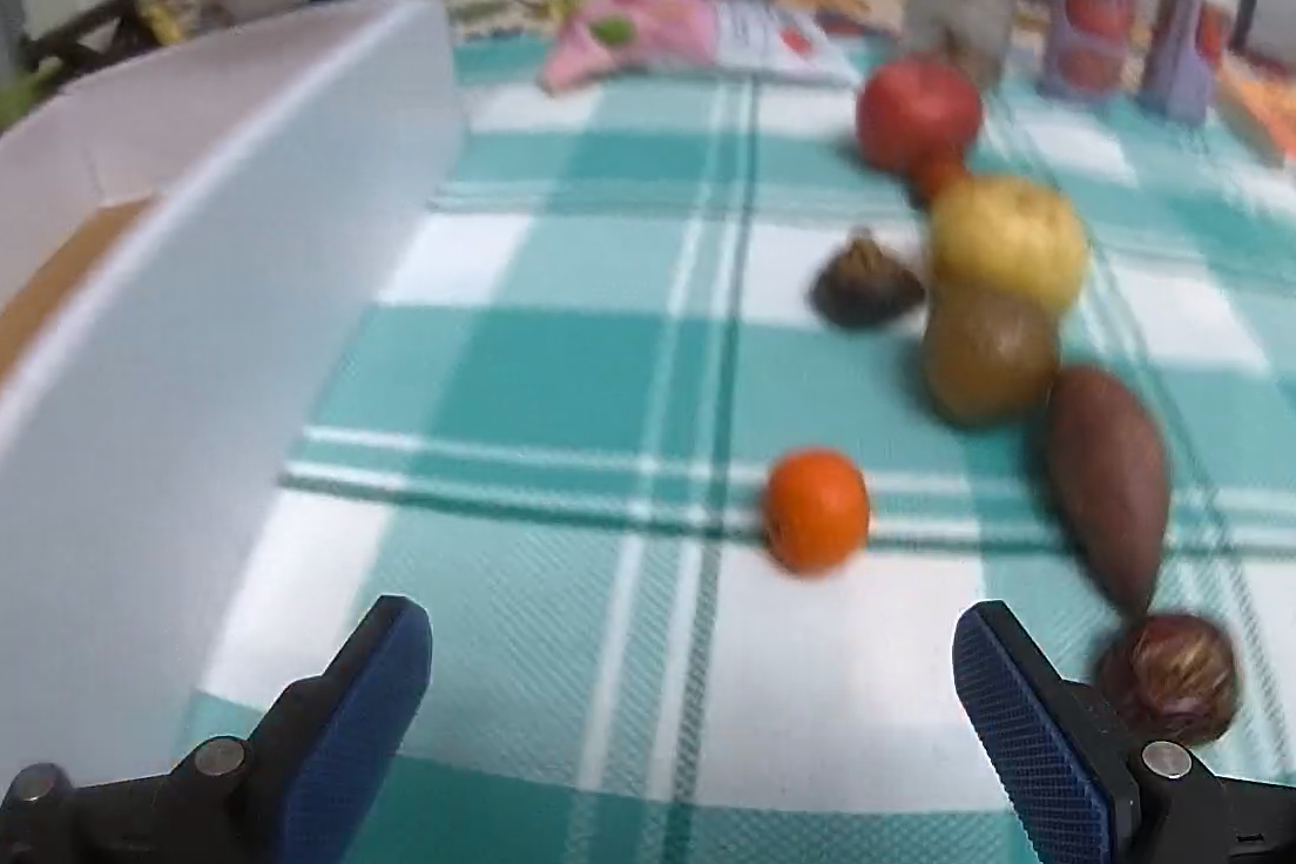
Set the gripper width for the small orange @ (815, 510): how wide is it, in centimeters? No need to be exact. Approx. 3 centimeters.
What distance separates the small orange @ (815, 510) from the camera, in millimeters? Approx. 181 millimeters.
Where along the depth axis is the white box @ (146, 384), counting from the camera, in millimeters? Approx. 152 millimeters.
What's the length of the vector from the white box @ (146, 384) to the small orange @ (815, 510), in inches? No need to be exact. Approx. 7 inches.
